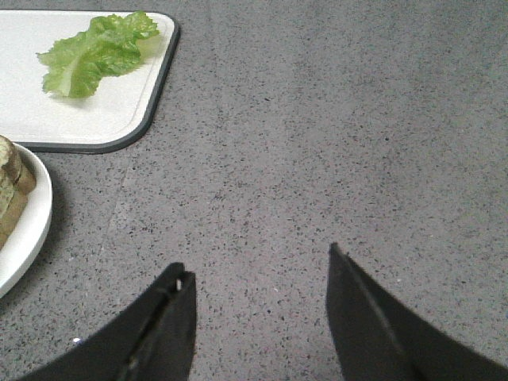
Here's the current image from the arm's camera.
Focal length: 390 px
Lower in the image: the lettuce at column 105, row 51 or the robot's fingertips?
the robot's fingertips
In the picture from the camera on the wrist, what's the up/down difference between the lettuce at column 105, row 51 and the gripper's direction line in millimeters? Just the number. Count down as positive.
-53
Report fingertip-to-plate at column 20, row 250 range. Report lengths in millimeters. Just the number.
241
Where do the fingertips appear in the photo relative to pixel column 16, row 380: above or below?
above
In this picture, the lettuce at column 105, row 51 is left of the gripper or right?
left
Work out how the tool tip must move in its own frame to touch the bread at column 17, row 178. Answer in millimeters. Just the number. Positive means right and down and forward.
[-190, 37, 194]
